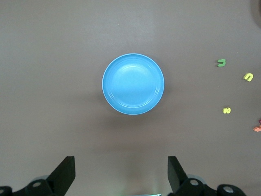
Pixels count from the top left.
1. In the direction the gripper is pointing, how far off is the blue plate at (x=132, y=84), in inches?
roughly 14.3 inches
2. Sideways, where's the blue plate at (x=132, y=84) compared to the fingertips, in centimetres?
right by 1.3 centimetres
